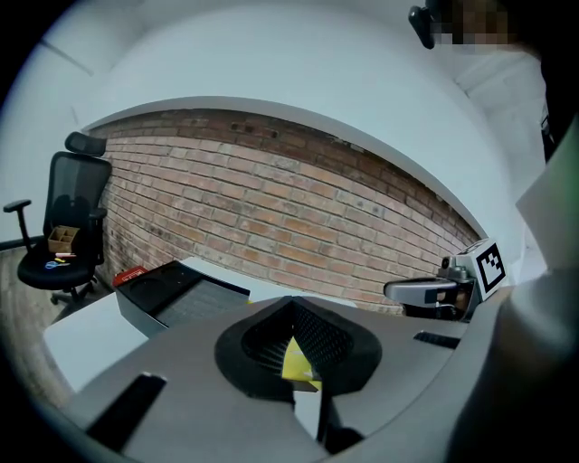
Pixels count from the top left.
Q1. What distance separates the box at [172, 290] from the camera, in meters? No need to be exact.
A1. 0.23 meters.

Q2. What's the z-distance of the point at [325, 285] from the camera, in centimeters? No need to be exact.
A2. 59 centimeters.

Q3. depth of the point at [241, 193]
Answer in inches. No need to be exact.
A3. 21 inches.

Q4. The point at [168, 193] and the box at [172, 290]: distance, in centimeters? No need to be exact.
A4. 55 centimeters.

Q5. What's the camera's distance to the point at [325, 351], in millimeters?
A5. 61 millimeters.

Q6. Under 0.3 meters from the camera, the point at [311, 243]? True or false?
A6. False.

